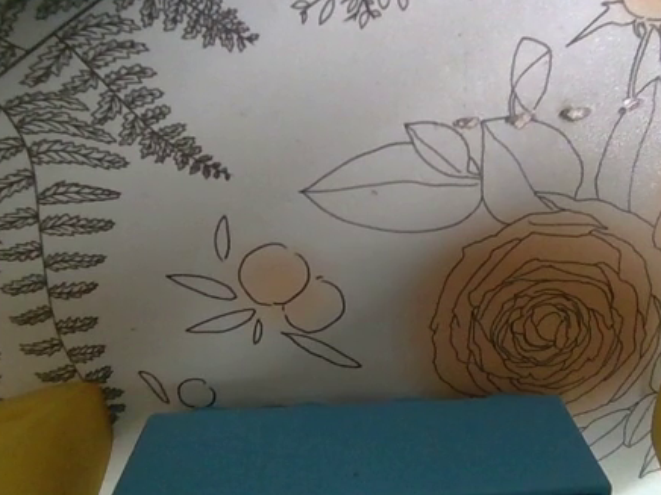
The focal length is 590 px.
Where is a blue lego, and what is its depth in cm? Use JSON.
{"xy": [475, 476], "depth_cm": 7.6}
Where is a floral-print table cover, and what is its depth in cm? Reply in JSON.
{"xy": [431, 109], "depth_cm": 8.3}
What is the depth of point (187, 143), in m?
0.083
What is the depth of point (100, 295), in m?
0.089
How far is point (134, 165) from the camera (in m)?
0.084
